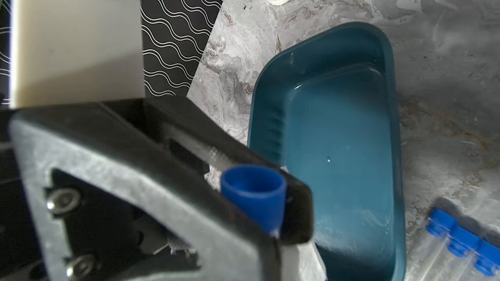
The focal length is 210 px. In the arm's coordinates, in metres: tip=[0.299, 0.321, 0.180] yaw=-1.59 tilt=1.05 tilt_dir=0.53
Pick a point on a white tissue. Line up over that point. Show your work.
White tissue: pixel (307, 269)
Going straight down, the gripper lands at: (365, 234)
Offset right in the picture ≈ 0.028 m (as if seen from straight overhead; perspective puts the point's pixel left of the landing spot)
Offset up in the picture ≈ -0.003 m
Picture right, in the arm's axes = (cos(yaw), sin(yaw)) = (cos(-1.59), sin(-1.59)) = (-0.019, -1.000)
Picture up, in the arm's axes = (-sin(yaw), cos(yaw)) = (1.000, -0.019)
Move = offset right × picture right + offset up × picture up = 0.028 × (-0.019, -1.000) + (-0.003) × (1.000, -0.019) = (-0.004, -0.028) m
New position = tip + move = (0.299, 0.321) + (-0.004, -0.028) = (0.295, 0.293) m
Length of the move = √((-0.004)² + (-0.028)²) = 0.028 m
Already lined up (within 0.02 m)? 0.028 ≥ 0.02, so no
